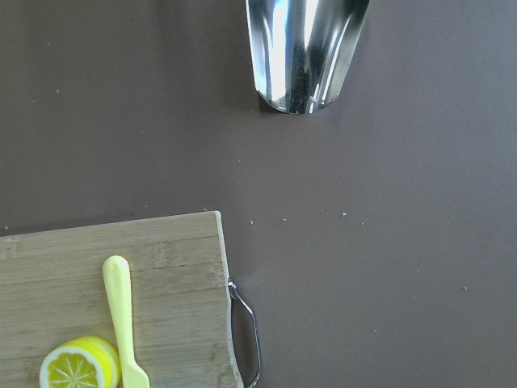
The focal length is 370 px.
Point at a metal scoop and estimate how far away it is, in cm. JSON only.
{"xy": [302, 40], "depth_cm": 29.8}
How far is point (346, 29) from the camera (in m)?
0.291
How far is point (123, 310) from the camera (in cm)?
31.7
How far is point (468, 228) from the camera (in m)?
0.320
